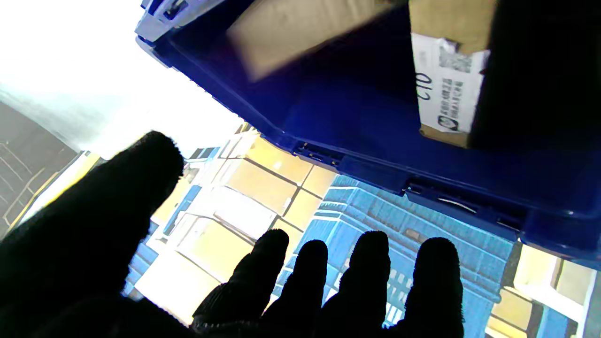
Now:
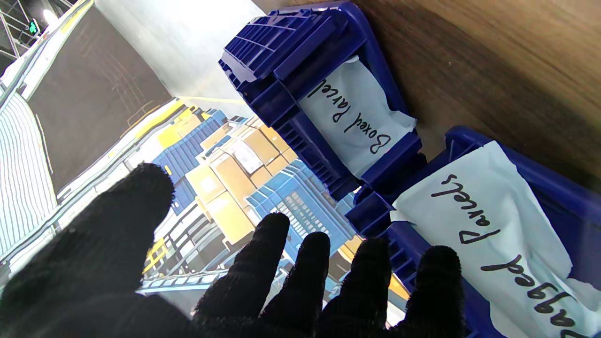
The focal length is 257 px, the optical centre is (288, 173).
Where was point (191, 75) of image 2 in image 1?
[102, 110]
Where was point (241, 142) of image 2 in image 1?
[222, 189]
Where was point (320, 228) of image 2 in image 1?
hidden
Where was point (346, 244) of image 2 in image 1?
[498, 314]
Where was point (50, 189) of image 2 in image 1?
out of view
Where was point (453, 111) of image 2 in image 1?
out of view
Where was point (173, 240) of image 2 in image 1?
out of view
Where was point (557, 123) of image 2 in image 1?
out of view
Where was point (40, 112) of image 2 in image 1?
out of view
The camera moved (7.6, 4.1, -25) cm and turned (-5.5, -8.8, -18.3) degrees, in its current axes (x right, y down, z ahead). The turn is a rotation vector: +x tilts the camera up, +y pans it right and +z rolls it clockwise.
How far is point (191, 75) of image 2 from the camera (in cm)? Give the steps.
In image 1: (102, 110)
Lens distortion: small
Without the rotation = (102, 110) rotated by (5.5, 8.8, 18.3) degrees = (181, 43)
Shift in y = 43 - 75 = -32 px
Pixels from centre = 43 - 173 = -130 px
Depth = (focal length * move down - pixels from centre * move ahead) / shift = (257 * 4.1 - (-130) * (-25)) / (-32) = (1053.7 - 3250) / (-32) = -2196.3 / (-32) = 68.6 cm
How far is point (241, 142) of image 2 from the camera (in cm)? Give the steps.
In image 1: (222, 189)
Lens distortion: small
Without the rotation = (222, 189) rotated by (5.5, 8.8, 18.3) degrees = (264, 150)
Shift in x = 264 - 241 = 23 px
Pixels from centre = 264 - 288 = -24 px
Depth = (focal length * move right - pixels from centre * move ahead) / shift = (257 * 7.6 - (-24) * (-25)) / 23 = (1953.2 - 600) / 23 = 1353.2 / 23 = 58.8 cm
